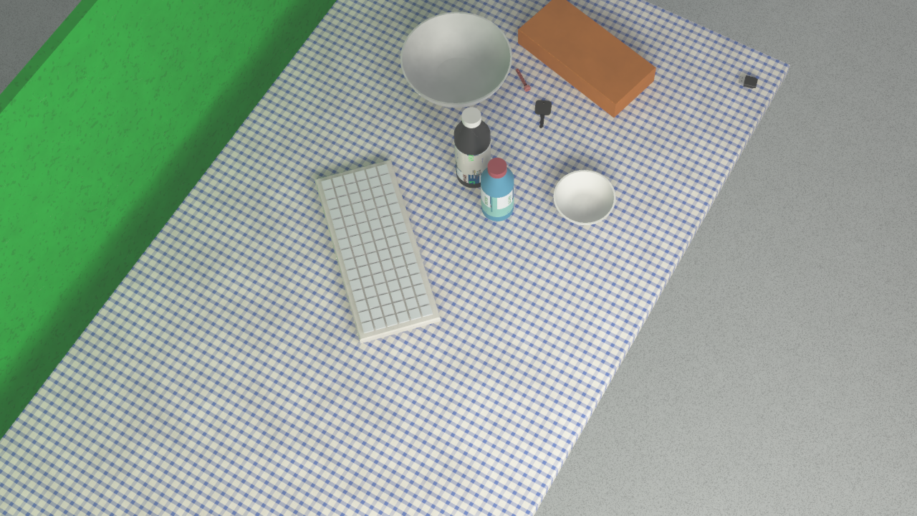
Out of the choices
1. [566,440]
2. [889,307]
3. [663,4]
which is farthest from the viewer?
[663,4]

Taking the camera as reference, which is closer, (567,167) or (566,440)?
(566,440)

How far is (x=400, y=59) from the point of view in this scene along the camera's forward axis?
2331mm

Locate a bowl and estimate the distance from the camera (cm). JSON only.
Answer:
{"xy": [455, 59], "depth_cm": 232.3}

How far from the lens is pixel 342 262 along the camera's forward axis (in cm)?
214.4

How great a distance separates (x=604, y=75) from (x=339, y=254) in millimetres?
537

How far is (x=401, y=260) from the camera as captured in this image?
7.019 ft

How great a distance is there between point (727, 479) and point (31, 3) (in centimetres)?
195.2

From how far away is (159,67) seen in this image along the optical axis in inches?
84.08

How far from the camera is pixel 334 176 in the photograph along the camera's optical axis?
221.5cm

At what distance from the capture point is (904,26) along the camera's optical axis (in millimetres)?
3108

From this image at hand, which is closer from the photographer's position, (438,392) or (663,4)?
(438,392)

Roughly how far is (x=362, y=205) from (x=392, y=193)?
0.054m

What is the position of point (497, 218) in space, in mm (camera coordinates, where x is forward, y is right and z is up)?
(2177, 63, 63)

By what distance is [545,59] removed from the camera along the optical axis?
2302mm

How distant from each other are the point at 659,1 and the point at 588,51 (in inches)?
37.45

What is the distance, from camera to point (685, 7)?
10.332 feet

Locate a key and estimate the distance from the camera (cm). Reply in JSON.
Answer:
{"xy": [542, 110], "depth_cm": 227.3}

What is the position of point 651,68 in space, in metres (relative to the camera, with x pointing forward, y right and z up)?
(2.258, 0.324, 0.318)
